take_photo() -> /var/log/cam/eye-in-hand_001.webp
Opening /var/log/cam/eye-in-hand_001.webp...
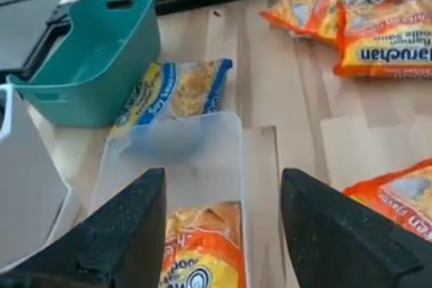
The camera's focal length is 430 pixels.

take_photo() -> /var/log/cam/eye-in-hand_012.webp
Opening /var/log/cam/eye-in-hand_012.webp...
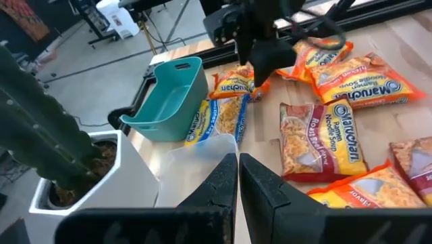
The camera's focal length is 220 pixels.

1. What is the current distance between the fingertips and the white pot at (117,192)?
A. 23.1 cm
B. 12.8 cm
A.
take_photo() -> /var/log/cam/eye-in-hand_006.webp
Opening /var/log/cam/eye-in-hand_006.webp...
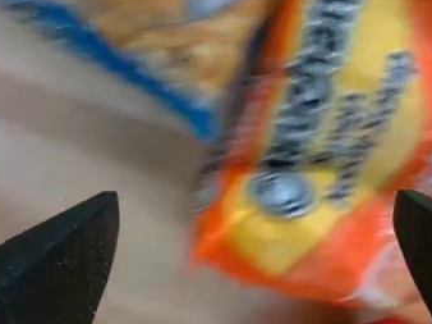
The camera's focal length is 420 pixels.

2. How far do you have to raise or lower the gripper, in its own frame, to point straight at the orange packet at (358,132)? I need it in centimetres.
Up: 1.0 cm
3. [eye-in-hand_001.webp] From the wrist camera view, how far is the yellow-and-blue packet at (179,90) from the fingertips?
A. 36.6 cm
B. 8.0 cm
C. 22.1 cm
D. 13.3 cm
A.
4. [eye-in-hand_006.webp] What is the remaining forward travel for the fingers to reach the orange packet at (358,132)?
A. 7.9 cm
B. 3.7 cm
B.
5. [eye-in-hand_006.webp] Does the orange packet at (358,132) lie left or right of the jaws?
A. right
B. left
A.
